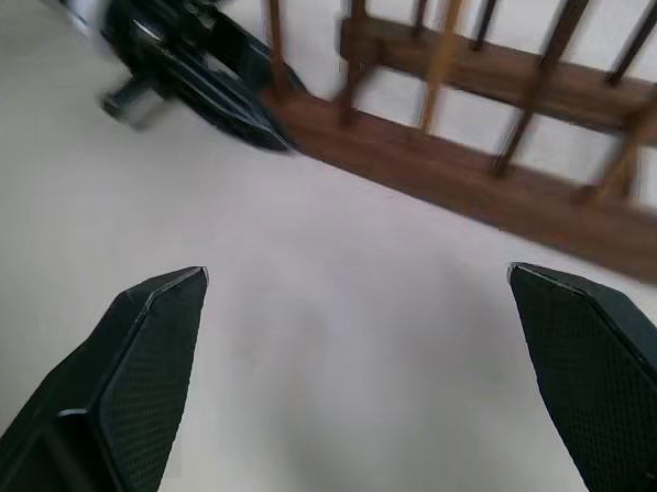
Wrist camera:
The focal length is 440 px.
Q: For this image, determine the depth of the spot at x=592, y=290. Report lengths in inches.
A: 3.0in
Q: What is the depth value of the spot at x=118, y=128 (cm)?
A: 22.4cm
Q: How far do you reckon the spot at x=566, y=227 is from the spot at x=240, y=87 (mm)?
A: 159mm
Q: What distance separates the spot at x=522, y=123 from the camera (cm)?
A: 17.8cm
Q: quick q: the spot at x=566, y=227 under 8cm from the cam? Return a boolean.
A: false
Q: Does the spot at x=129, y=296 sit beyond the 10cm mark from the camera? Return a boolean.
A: false
